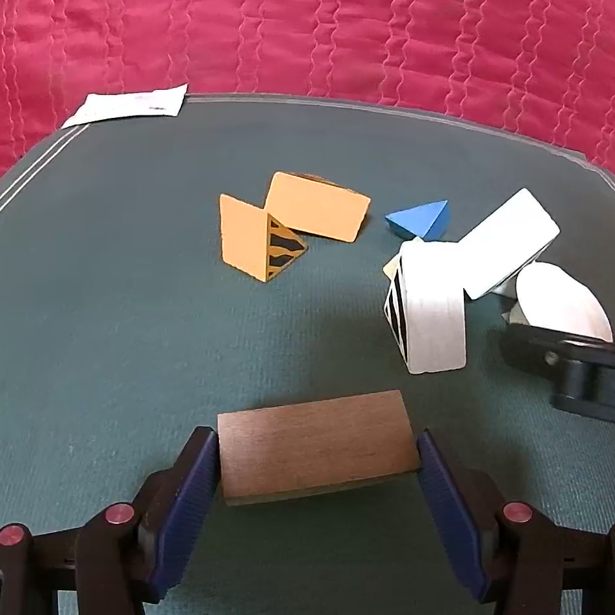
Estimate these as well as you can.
Relative to the white paper at (165, 101), which way is the brown wooden block at (259, 245) in the photo: right or left?
Options: left | right
right
Camera-relative depth: does the white paper at (165, 101) move closer or farther to get to the brown wooden block at (259, 245)?
Options: closer | farther
closer
With an aperture of 2.1 centimeters, is the gripper too narrow for the brown wooden block at (259, 245)?
Options: No | Yes
Yes
can you tell me if the brown wooden block at (259, 245) is down or up from the white paper at (165, 101) in the picture?
Options: up | down
down
